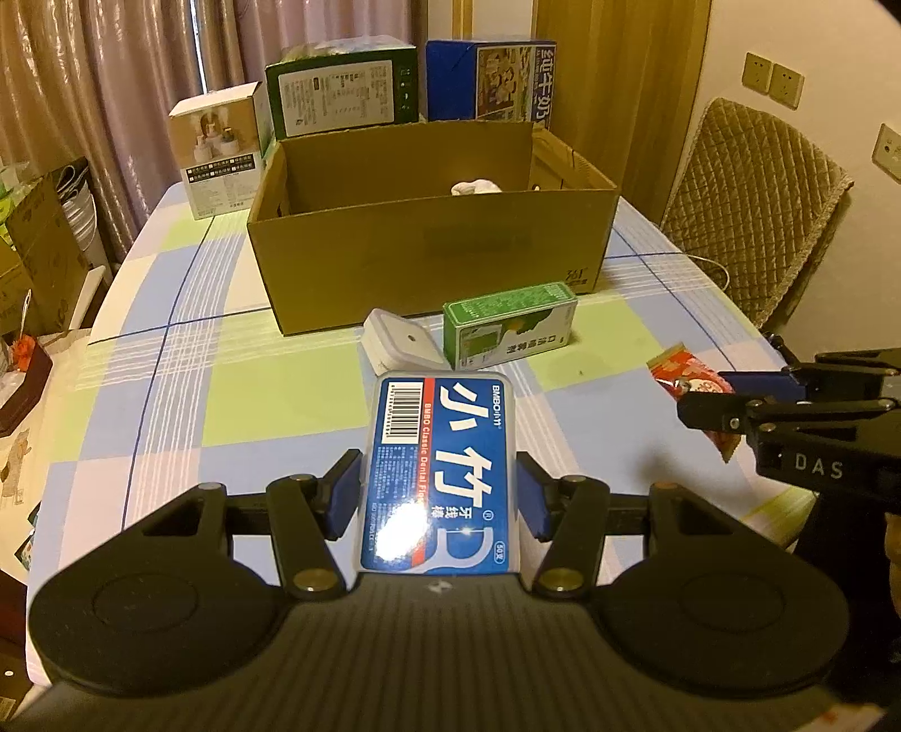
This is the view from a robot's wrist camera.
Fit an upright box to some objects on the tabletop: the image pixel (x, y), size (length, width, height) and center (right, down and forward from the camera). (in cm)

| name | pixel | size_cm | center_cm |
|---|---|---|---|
| green medicine box | [494, 329] | [11.7, 3.3, 5.5] | [5.0, -3.0, 36.4] |

